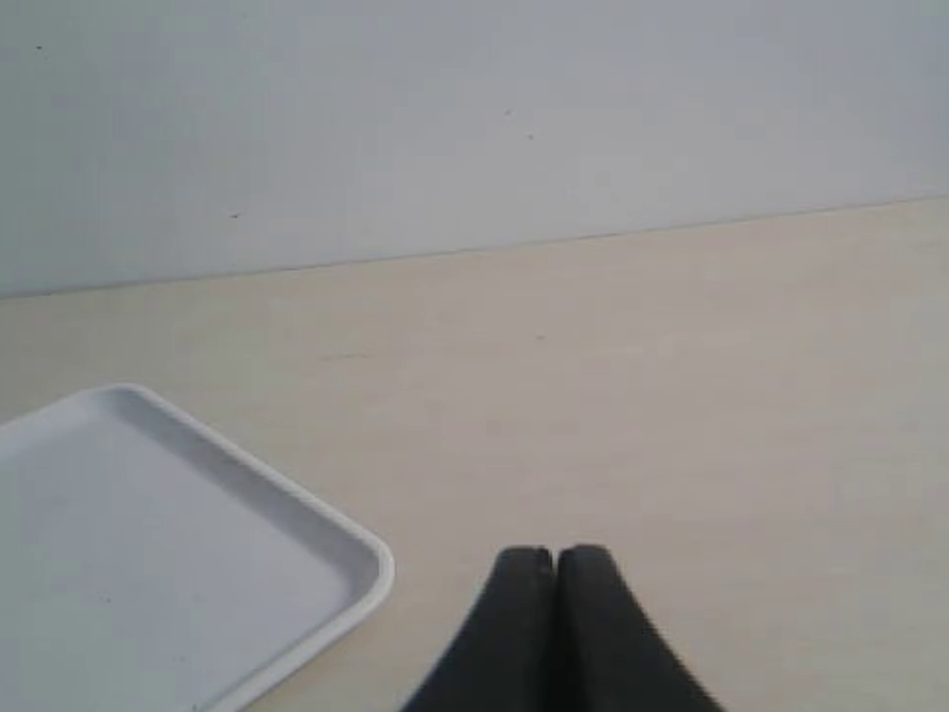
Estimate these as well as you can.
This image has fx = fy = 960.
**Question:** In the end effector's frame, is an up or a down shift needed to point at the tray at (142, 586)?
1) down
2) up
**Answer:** 1

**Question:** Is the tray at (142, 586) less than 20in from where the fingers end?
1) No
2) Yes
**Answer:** 2

